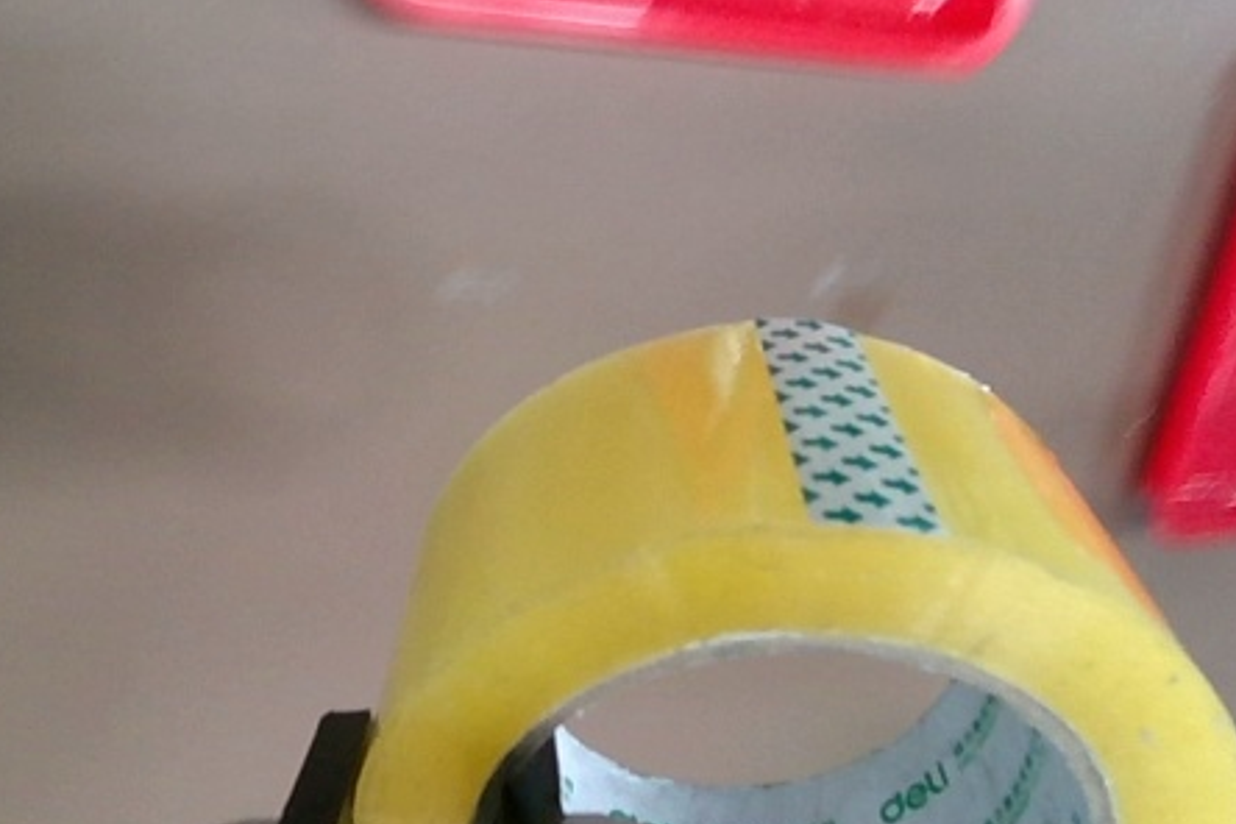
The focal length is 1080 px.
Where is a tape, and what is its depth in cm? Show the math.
Position in the image: (747, 488)
Edges: (393, 669), (1195, 669)
Size in the image = 1195 - 393 = 802 px
Physical size ≈ 8.9 cm
Depth = focal length · physical size / size in the image = 1080 · 8.9 / 802 = 12.0 cm
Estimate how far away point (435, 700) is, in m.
0.122
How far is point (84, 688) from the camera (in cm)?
51.0
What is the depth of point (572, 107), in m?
0.488
